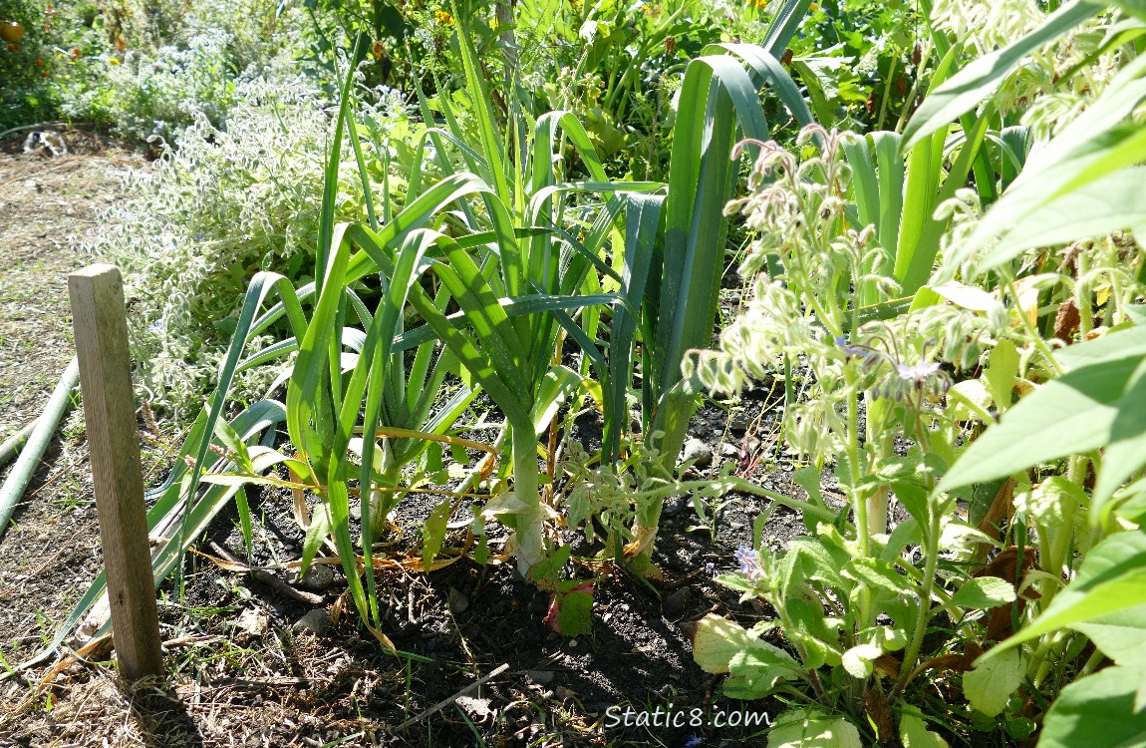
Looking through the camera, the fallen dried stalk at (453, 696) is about 99.9 centimeters away.
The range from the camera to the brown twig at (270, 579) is 111.7 centimeters.
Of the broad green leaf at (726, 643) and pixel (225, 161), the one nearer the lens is the broad green leaf at (726, 643).
